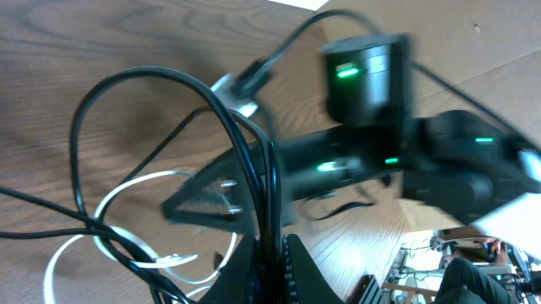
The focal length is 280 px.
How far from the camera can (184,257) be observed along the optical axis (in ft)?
1.207

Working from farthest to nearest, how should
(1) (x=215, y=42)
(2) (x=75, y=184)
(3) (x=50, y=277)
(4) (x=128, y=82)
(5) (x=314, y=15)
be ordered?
1. (5) (x=314, y=15)
2. (1) (x=215, y=42)
3. (4) (x=128, y=82)
4. (2) (x=75, y=184)
5. (3) (x=50, y=277)

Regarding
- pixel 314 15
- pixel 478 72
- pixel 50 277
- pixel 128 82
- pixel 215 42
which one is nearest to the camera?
pixel 50 277

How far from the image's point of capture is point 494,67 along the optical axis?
68.6 cm

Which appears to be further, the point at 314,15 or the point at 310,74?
the point at 314,15

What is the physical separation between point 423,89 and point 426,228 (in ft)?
1.498

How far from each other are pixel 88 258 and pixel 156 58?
30.1 centimetres

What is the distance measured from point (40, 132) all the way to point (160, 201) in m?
0.154

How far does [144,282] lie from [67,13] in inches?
14.31

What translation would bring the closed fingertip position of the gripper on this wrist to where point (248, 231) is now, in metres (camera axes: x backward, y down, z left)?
(-0.110, 0.026, 0.017)

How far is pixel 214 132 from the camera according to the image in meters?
0.471

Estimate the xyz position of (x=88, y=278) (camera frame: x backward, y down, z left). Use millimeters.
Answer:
(-293, 136, 199)

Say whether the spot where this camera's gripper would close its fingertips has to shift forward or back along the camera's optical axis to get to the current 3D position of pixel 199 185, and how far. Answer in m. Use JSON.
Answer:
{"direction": "forward", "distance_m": 0.118}

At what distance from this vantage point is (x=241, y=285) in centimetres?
6.1

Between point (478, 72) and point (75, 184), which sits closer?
point (75, 184)

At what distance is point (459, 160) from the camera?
7.20 inches

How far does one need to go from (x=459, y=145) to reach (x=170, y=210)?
22.0cm

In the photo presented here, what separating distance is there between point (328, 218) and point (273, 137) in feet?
0.740

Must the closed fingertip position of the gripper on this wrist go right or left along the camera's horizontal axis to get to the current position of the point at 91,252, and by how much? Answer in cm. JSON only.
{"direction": "left", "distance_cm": 20.0}

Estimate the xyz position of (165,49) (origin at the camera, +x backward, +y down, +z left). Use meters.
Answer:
(-0.451, -0.170, 0.177)

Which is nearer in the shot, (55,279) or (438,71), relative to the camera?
(55,279)

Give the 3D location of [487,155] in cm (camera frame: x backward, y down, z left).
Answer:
(-18.0, 0.2, -14.2)

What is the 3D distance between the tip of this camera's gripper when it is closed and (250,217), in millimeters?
110

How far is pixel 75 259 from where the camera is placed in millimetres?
290

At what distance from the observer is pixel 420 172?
0.638ft

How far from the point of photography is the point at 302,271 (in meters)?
0.067

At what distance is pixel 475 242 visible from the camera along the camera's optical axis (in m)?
2.922
